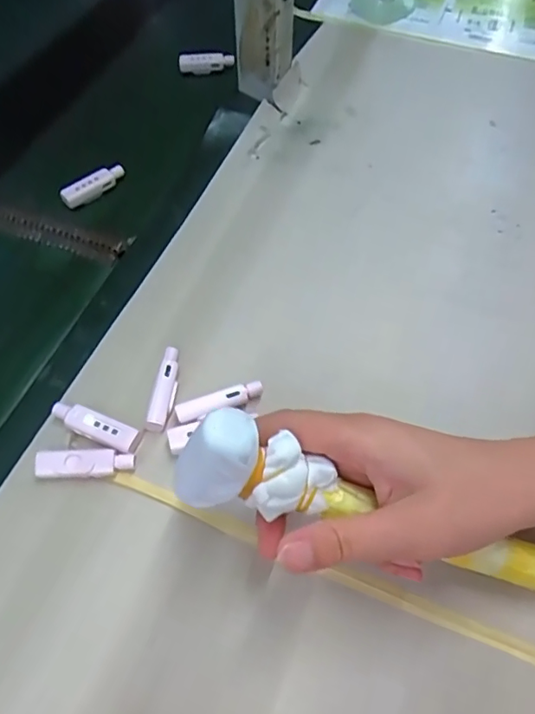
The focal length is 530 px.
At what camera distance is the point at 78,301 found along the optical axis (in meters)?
0.415

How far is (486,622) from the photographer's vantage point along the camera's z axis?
28.1cm

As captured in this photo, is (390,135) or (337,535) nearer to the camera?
(337,535)

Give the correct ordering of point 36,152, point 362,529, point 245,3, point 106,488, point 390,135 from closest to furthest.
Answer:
point 362,529 < point 106,488 < point 245,3 < point 390,135 < point 36,152

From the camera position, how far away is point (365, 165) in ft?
1.543

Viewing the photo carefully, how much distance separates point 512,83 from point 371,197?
0.733 feet

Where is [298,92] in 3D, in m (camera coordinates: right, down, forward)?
(0.030, -0.255, 0.514)

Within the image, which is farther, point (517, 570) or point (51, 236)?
point (51, 236)

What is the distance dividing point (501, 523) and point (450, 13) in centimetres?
60.9

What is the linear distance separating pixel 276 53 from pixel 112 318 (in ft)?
0.922

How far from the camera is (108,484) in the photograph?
0.318 meters

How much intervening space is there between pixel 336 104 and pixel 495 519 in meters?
0.420

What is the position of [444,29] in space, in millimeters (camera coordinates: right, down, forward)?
(196, -363, 592)

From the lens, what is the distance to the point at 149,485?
319 mm

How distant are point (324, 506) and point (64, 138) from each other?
1.843ft

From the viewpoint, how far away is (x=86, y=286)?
41.9 cm

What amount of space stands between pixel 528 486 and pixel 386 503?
0.064m

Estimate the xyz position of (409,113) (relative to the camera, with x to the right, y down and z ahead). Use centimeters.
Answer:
(13.4, -23.1, 50.5)

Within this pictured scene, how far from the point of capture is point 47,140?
64.2 centimetres

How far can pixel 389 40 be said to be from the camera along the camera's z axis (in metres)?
0.592

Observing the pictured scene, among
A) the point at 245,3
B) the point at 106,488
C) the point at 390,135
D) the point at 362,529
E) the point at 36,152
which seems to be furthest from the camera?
the point at 36,152

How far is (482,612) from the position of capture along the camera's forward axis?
0.284 metres
